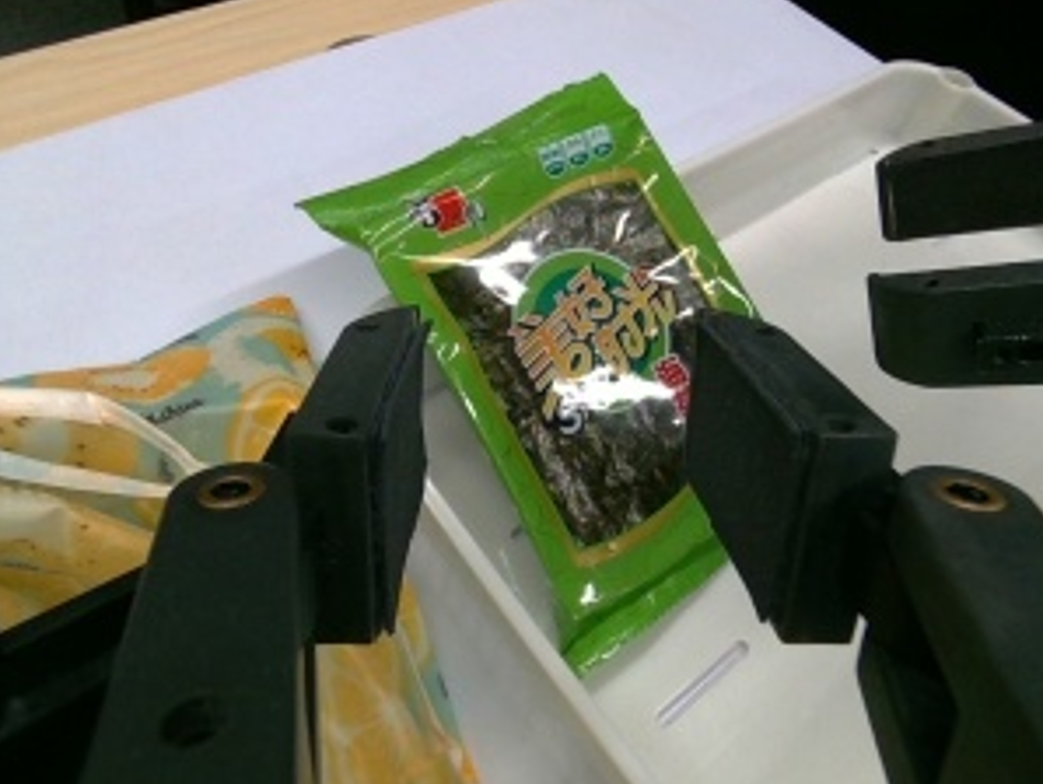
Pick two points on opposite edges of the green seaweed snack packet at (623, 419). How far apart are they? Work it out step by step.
True size ≈ 14.7 cm
Edge pixels: (461, 142), (712, 571)
Size in pixels = √((712 - 461)² + (571 - 142)²) = 497 px
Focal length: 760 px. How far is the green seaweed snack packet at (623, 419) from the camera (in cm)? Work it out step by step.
Depth = focal length · true size / size in pixels = 760 · 14.7 / 497 = 22.5 cm
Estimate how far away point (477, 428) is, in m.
0.20
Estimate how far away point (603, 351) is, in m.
0.22
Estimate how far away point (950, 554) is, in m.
0.06
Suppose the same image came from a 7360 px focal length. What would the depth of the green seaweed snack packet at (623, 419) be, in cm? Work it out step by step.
Depth = focal length · true size / size in pixels = 7360 · 14.7 / 497 = 217.7 cm
